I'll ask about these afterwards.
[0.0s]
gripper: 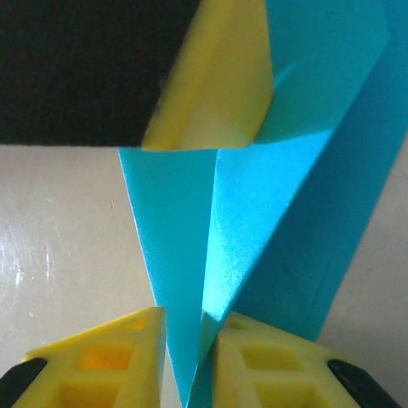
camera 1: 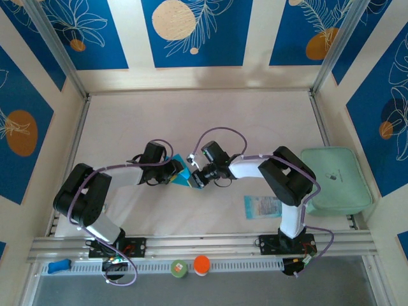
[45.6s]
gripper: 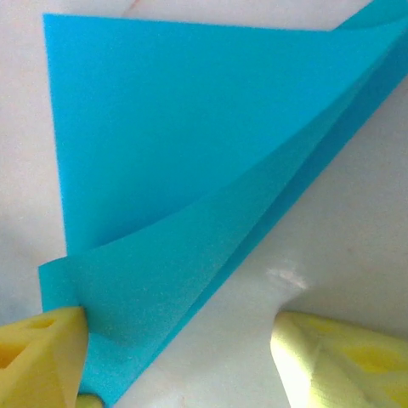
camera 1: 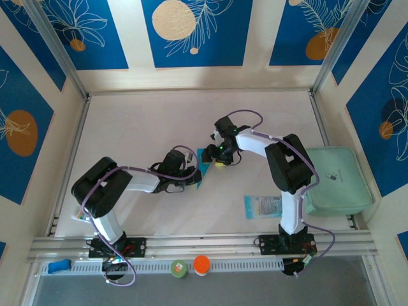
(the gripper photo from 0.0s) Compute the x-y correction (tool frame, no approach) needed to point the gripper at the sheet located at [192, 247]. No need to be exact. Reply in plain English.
0 centimetres right and 1 centimetre up to line up with the sheet located at [192, 247].
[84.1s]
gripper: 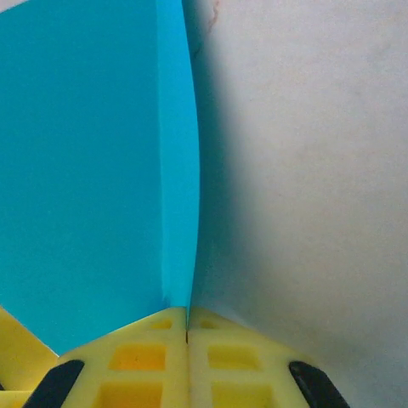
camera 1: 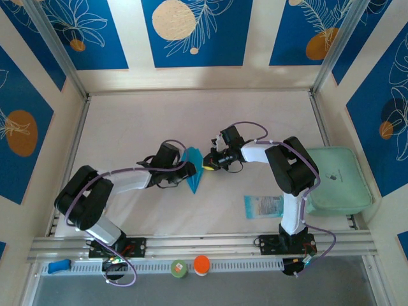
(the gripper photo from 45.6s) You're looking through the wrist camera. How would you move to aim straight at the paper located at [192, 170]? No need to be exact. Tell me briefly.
0 centimetres right and 4 centimetres up should do it.
